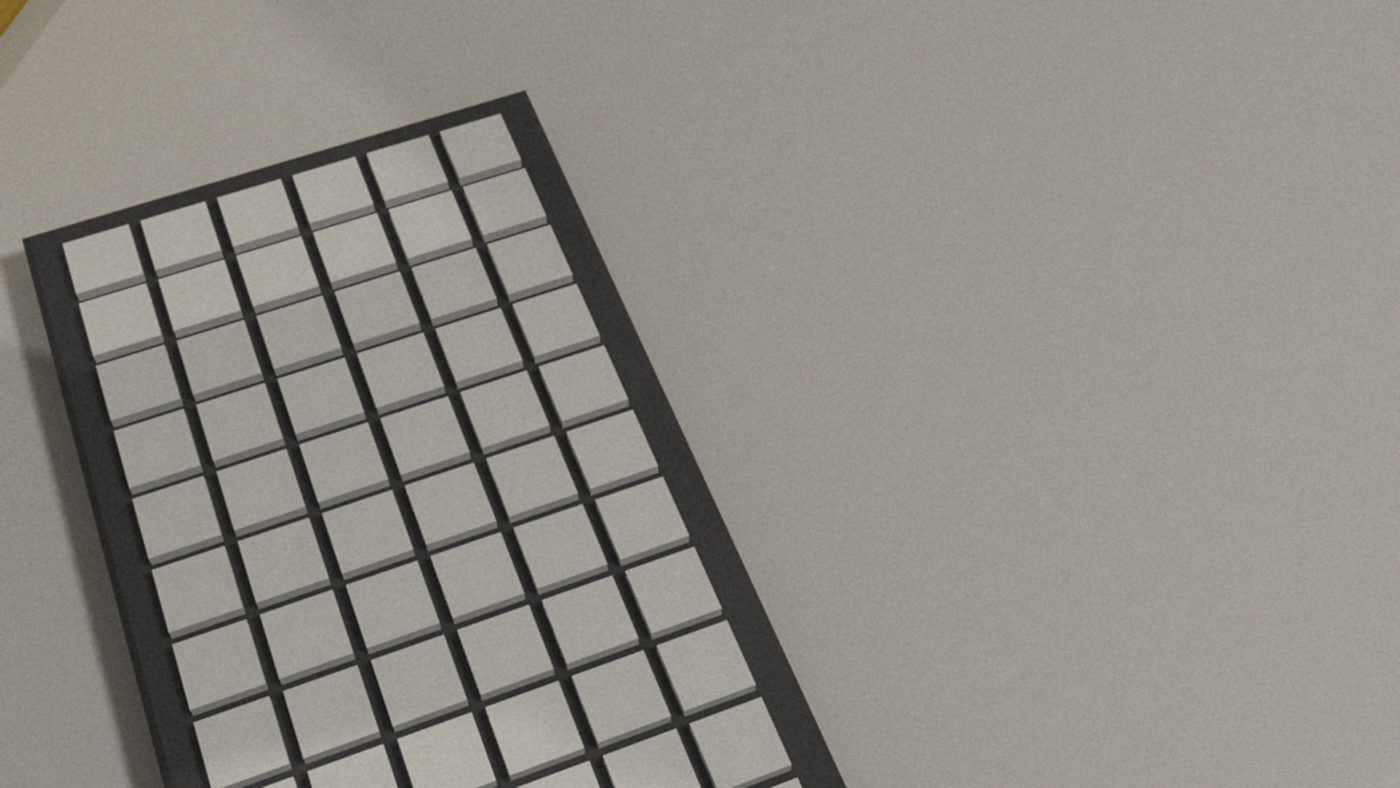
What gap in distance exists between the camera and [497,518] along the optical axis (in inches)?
16.86

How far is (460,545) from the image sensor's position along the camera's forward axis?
42.4 cm

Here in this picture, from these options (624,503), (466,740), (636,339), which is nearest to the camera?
(466,740)

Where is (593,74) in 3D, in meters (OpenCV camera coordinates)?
(-0.028, -0.085, 0.517)

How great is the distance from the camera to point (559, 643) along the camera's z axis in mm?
408

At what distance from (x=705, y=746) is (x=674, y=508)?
56 millimetres

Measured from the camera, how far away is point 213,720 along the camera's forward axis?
399mm

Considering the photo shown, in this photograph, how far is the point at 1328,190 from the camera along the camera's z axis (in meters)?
0.496

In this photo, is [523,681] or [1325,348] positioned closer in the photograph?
[523,681]

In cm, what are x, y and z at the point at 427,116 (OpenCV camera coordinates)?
(-7.2, -7.3, 51.0)

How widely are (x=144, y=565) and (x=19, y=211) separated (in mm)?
121

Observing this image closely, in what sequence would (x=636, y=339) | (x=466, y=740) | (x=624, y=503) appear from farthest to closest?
1. (x=636, y=339)
2. (x=624, y=503)
3. (x=466, y=740)

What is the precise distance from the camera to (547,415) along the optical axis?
443 millimetres

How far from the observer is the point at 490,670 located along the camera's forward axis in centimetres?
40.5

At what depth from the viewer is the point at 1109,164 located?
0.500 m

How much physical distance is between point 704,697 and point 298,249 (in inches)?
5.97

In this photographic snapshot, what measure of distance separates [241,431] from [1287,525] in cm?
23.9

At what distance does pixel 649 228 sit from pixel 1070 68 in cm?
12.4

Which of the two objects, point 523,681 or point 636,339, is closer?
point 523,681

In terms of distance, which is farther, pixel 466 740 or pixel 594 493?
pixel 594 493

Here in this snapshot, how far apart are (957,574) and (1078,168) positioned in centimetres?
12.4

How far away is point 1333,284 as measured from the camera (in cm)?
48.0

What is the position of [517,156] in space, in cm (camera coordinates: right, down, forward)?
(-4.5, -5.9, 48.0)
